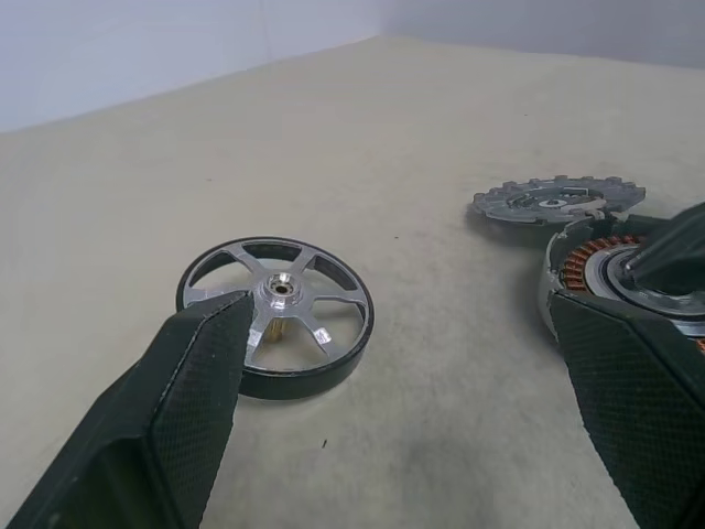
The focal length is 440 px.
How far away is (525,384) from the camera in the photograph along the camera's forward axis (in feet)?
0.60

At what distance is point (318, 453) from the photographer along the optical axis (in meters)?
0.16

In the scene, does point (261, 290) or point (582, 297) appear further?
point (261, 290)

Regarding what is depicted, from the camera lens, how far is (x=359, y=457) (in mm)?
160

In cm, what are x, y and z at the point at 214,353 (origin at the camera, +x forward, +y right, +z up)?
(7.7, -2.5, -1.5)

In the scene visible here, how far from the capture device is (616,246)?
0.690 feet

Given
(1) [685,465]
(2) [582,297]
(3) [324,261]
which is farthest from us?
(3) [324,261]

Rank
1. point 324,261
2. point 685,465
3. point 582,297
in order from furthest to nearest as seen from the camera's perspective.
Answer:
point 324,261 > point 582,297 > point 685,465

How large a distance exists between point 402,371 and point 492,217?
12.0 centimetres

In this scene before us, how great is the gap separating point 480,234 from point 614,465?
206 mm

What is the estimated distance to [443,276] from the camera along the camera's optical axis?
242 millimetres

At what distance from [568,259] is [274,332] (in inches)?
5.75

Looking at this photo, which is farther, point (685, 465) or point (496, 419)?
point (496, 419)

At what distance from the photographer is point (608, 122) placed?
0.42m

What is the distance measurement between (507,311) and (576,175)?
17.3 centimetres

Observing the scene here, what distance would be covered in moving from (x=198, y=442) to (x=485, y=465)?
120 millimetres

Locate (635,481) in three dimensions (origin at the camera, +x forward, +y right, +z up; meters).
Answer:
(0.071, 0.046, -0.035)

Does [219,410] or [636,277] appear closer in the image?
[219,410]

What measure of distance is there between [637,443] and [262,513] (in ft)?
0.40

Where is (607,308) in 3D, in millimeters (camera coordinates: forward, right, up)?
(80, 47, -8)

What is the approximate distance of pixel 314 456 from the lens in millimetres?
161

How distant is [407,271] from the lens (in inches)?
9.70

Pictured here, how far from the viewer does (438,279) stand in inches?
9.44
